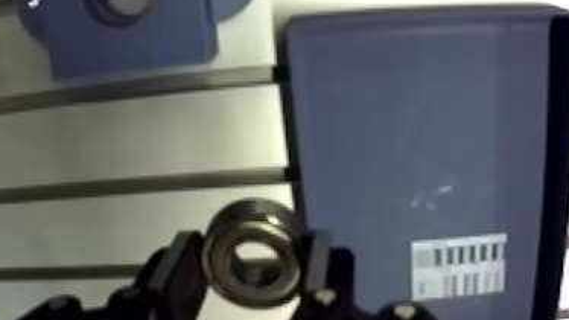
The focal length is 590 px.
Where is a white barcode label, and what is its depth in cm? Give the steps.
Pixel: (458, 265)
Opposite edges: (412, 271), (504, 263)
Size in pixels = √((504 - 412)² + (271 - 263)²) = 92 px
True size ≈ 5.0 cm
Depth = focal length · true size / size in pixels = 590 · 5.0 / 92 = 32.1 cm
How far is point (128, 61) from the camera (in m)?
0.231
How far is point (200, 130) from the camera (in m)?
0.270
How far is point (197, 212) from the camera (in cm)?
28.8
